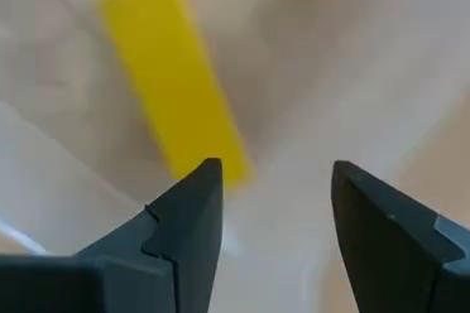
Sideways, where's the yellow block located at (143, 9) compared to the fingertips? About 4.1 centimeters to the left.
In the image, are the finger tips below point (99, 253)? No.
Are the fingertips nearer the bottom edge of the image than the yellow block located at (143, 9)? Yes.
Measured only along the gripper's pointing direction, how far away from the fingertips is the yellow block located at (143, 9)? 3.6 centimeters along the approach axis.
